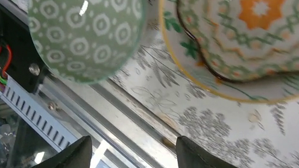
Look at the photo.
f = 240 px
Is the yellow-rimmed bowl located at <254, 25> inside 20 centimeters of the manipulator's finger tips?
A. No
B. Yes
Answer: B
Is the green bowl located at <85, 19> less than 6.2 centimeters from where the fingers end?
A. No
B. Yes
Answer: A
